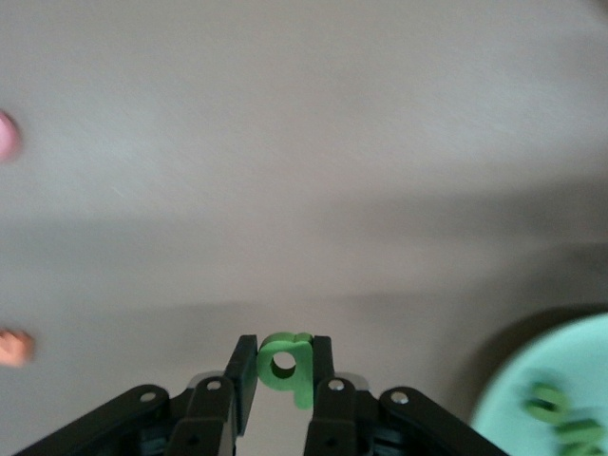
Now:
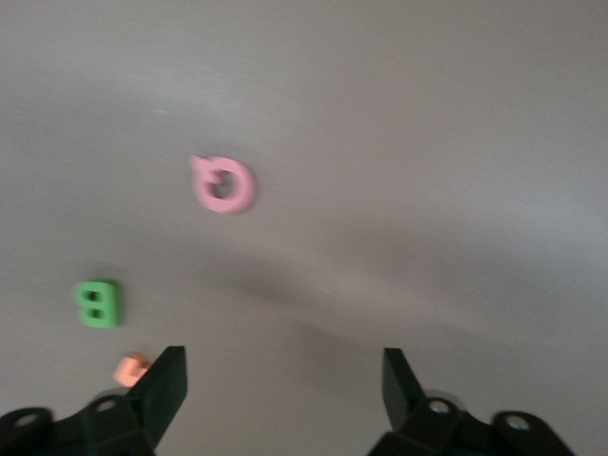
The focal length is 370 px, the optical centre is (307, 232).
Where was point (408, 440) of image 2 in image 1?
on the gripper
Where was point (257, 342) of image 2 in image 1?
[85, 266]
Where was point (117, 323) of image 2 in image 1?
out of view
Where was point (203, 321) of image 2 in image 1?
[30, 267]
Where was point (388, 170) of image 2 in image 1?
[119, 59]
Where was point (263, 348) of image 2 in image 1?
[92, 269]
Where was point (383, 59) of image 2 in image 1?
out of view
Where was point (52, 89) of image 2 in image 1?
out of view
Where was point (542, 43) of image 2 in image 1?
out of view
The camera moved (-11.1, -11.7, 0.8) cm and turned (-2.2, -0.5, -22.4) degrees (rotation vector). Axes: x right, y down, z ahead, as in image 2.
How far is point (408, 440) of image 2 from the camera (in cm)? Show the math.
Same point in image 1: it moves with the camera, so can't triangulate
Estimated depth ≈ 8.6 cm
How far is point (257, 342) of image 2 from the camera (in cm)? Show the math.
Same point in image 1: (85, 266)
Lens distortion: small
Corrected for the turn = (85, 266) rotated by (2.2, 0.5, 22.4) degrees = (95, 166)
Shift in y = 166 - 342 = -176 px
Pixels from centre = 166 - 232 = -66 px
Depth = (focal length · move down - pixels from centre · move ahead) / shift = (370 · (-11.7) - (-66) · 0.8) / (-176) = (-4329 - (-52.8)) / (-176) = -4276.2 / (-176) = 24.3 cm
